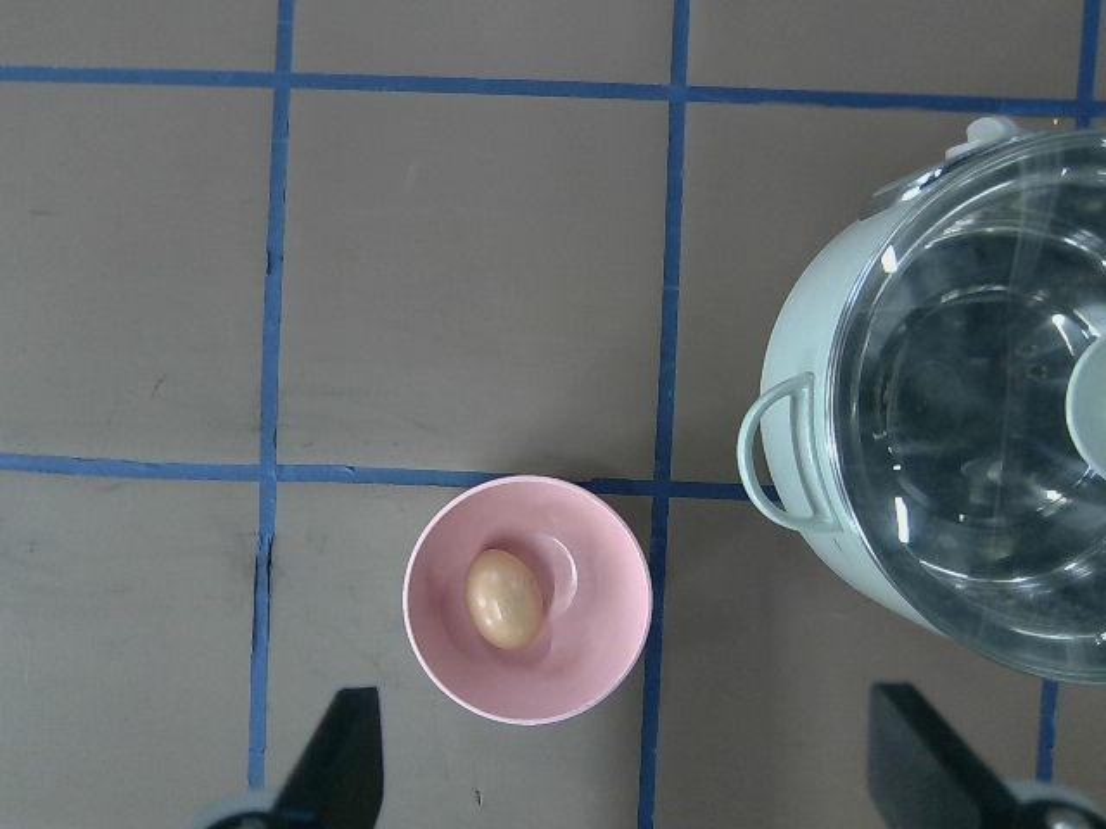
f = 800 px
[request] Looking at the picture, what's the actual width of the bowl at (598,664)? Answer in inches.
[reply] Roughly 5.2 in.
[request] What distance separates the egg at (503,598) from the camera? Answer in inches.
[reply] About 18.3 in.
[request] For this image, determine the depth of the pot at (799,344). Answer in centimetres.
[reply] Somewhere near 38.1 cm.
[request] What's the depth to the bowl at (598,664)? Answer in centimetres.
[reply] The depth is 43.6 cm.
